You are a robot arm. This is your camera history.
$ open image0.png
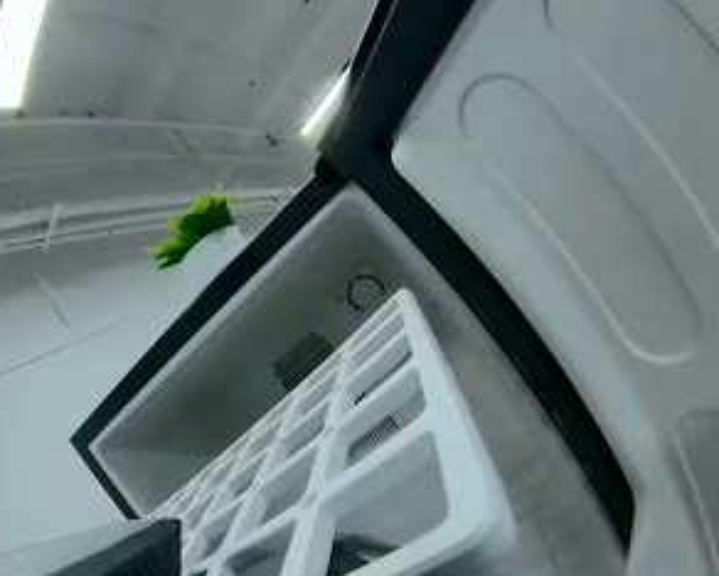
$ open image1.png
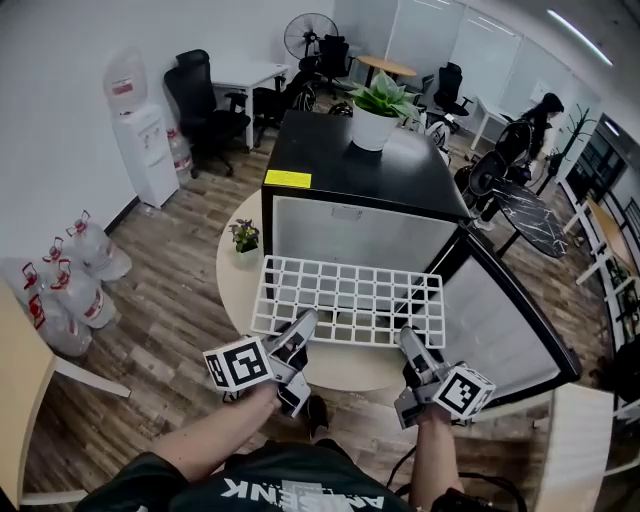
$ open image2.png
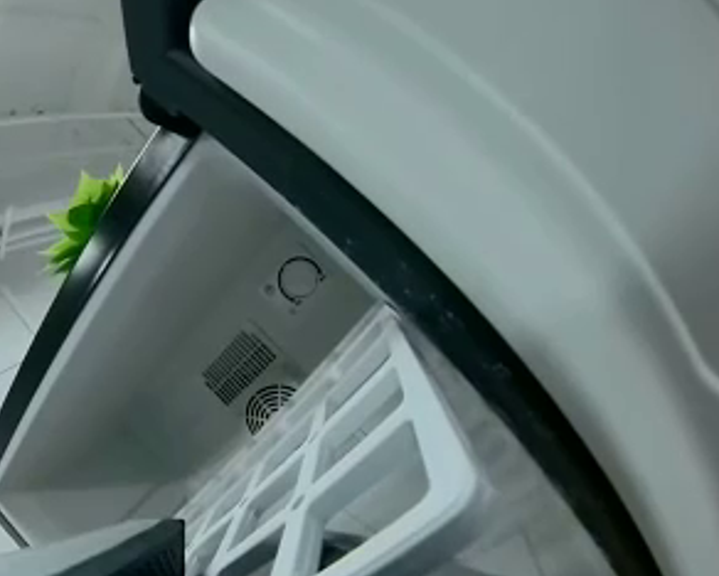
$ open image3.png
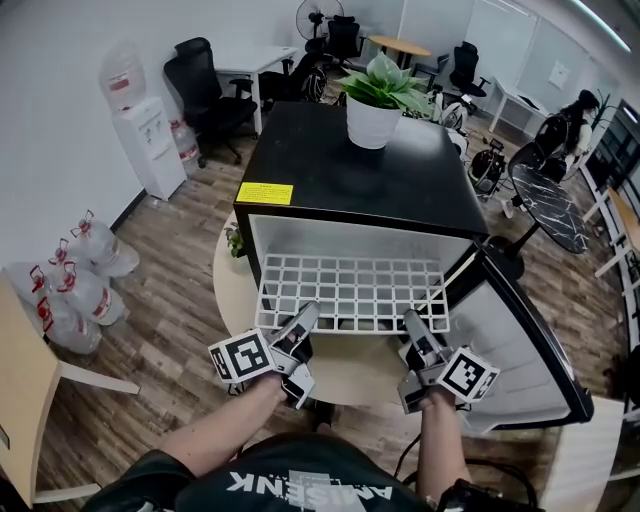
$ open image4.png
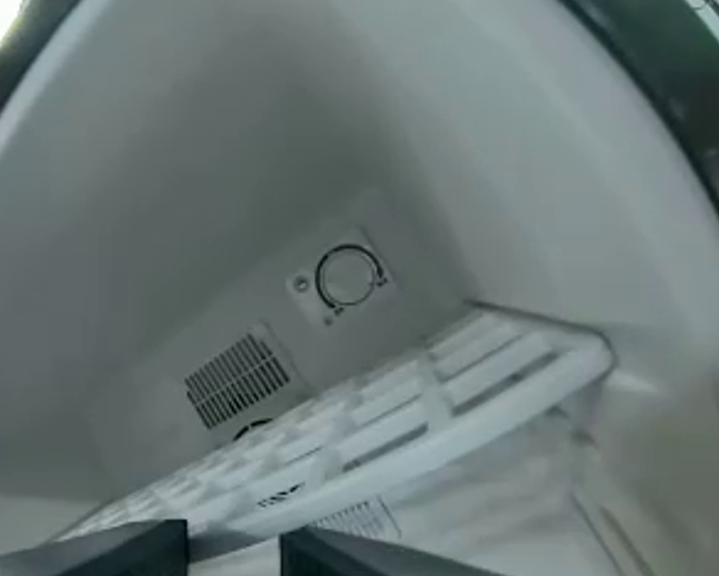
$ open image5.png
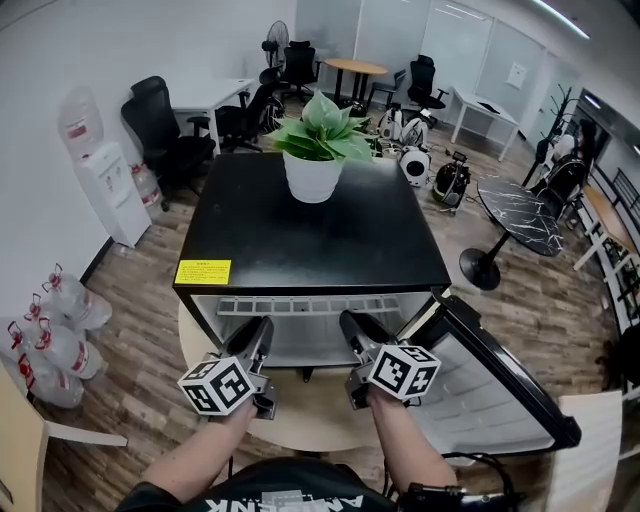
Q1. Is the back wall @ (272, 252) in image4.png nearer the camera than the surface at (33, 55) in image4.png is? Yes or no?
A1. No.

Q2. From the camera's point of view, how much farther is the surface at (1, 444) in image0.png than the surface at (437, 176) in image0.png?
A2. ~1.03 m.

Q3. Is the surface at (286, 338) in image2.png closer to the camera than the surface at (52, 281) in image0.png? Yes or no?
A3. Yes.

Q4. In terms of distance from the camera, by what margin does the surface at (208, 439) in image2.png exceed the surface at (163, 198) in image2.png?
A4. ~0.18 m.

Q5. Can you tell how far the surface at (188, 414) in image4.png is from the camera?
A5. ~0.27 m.

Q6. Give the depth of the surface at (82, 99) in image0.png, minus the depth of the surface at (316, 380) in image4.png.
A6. 2.03 m.

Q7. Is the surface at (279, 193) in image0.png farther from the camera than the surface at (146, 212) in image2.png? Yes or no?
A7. Yes.

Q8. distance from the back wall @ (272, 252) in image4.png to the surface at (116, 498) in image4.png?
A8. ~0.28 m.

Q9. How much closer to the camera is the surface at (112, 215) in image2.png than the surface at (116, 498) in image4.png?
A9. 0.11 m.

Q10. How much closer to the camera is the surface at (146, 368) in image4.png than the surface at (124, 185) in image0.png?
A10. 2.52 m.

